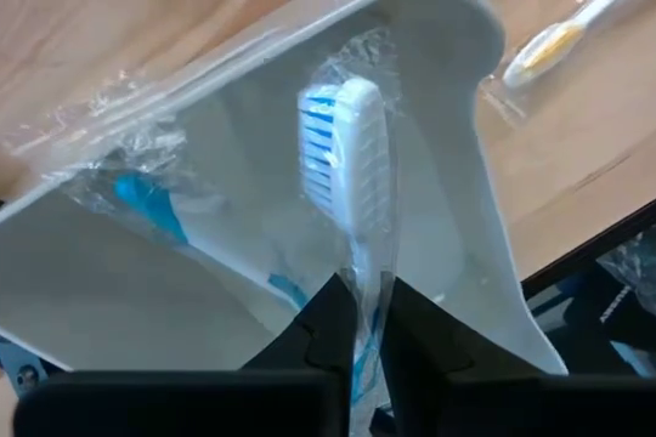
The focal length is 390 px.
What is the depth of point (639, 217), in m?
0.248
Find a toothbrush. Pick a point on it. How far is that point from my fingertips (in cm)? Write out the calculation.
Where the fingertips would meet: at (360, 290), depth ≈ 11.0 cm
Toothbrush: at (547, 49), depth ≈ 16.3 cm
Ahead = object depth − fingertip depth = 16.3 − 11.0 = 5.3 cm
Right of the fingertips ≈ 8.3 cm
Down from the fingertips ≈ -9.1 cm
Distance = √(ahead² + right² + down²) = √(5.3² + 8.3² + (-9.1)²) = 13.4 cm
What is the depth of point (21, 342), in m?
0.106
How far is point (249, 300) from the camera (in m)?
0.223
